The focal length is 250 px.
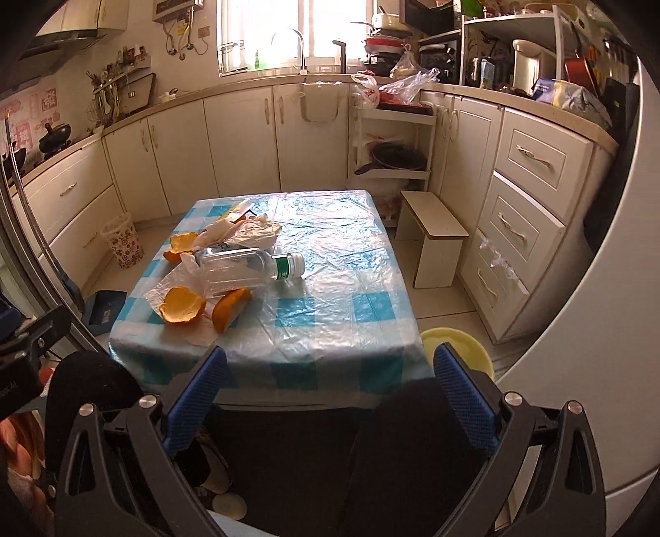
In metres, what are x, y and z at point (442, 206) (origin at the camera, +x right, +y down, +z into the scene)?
(0.478, -0.298, 0.980)

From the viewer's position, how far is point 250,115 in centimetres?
103.6

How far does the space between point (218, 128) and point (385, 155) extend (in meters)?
0.869

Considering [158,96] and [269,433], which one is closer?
[269,433]

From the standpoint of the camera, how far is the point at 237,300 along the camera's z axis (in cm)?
33.5

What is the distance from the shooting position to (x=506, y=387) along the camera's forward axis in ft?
1.511

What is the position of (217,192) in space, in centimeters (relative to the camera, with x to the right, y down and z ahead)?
(-65.1, -48.2, 130.0)

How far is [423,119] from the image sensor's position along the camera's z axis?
891 millimetres

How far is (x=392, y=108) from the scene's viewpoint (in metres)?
0.886

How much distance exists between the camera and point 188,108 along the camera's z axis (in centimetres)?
94.3

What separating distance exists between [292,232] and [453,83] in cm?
120.0

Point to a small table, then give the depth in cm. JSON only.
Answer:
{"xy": [330, 314], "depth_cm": 35.0}

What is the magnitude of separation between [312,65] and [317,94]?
0.728m

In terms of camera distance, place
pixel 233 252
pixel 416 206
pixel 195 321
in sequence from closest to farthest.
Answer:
pixel 195 321
pixel 233 252
pixel 416 206

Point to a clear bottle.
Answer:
(248, 269)

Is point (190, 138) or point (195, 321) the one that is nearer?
point (195, 321)

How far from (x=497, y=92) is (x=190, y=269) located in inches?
36.57

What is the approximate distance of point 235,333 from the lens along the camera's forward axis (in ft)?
1.067

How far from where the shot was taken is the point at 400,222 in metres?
1.150
